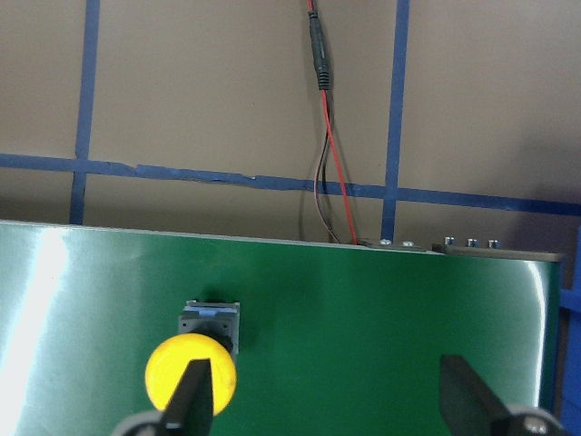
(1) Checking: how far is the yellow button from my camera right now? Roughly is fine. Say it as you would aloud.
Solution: twenty centimetres
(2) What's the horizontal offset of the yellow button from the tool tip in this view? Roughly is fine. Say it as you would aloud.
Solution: left by seven centimetres
